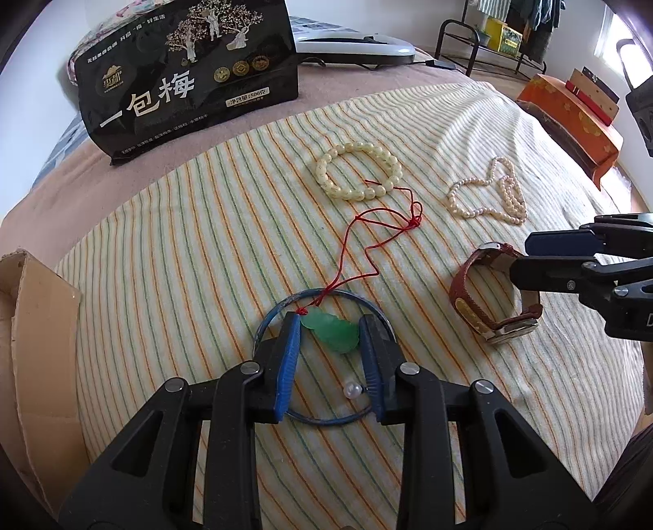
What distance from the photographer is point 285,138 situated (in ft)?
0.625

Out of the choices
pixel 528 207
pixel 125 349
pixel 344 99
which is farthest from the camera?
pixel 344 99

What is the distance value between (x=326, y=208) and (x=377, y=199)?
34 mm

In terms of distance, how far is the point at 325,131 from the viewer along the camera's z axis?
0.641ft

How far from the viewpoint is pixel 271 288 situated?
0.129 metres

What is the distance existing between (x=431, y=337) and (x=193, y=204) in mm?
173

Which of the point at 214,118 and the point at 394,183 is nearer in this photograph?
the point at 394,183

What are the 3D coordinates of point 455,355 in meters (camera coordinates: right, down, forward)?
(0.067, 0.051, 0.112)

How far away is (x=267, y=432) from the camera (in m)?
0.094

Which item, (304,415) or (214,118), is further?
(214,118)

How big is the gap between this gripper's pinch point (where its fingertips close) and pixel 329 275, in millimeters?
25

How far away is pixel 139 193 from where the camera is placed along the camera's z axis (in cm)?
16.4

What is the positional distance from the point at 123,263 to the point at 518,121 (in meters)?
0.462

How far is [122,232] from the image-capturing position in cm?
14.8

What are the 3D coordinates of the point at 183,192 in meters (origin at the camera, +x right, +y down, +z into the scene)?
(-0.109, -0.049, 0.164)

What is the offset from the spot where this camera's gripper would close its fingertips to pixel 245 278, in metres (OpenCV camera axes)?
(-0.044, -0.023, 0.002)

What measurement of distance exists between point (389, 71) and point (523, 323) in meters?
0.362

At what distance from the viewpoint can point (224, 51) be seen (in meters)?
0.168

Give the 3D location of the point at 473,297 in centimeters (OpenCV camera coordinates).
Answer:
(8.4, 2.3, 12.7)

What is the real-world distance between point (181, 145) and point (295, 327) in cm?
21.4

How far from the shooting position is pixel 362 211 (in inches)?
6.05

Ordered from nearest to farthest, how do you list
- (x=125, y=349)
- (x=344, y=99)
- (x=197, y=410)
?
(x=197, y=410), (x=125, y=349), (x=344, y=99)

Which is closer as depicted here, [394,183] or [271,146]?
[394,183]

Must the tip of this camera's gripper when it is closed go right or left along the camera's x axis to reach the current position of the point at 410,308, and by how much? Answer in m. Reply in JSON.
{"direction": "right", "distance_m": 0.044}

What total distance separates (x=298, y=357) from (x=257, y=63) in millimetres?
255

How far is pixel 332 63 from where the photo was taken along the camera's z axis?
0.297 metres

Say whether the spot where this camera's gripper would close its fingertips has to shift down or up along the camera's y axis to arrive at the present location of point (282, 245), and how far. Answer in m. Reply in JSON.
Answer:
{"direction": "up", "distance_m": 0.041}
